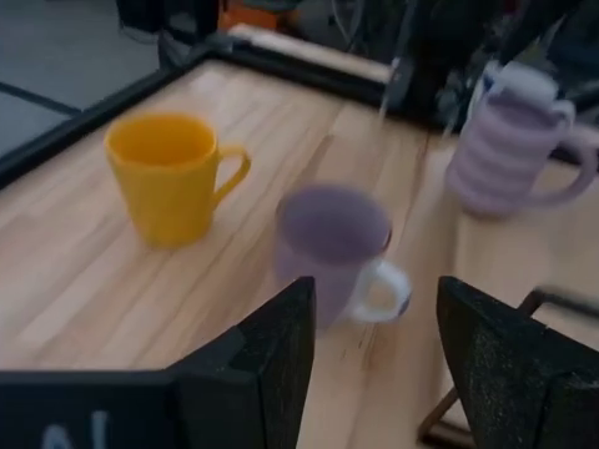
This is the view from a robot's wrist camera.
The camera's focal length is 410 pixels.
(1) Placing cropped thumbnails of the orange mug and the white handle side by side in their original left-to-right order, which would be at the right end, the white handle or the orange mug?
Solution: The white handle.
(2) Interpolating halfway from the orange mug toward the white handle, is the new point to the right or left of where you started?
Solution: Right.
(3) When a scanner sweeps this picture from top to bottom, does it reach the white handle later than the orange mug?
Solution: Yes.
